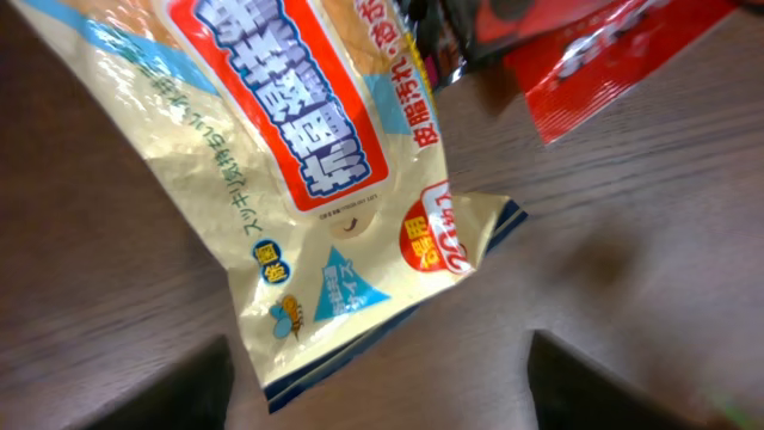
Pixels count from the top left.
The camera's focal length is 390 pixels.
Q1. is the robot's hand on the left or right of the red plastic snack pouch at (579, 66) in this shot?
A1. left

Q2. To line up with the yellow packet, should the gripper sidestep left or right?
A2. left

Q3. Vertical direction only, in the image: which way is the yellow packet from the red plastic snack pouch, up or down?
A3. down

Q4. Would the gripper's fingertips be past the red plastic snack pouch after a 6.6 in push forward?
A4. yep

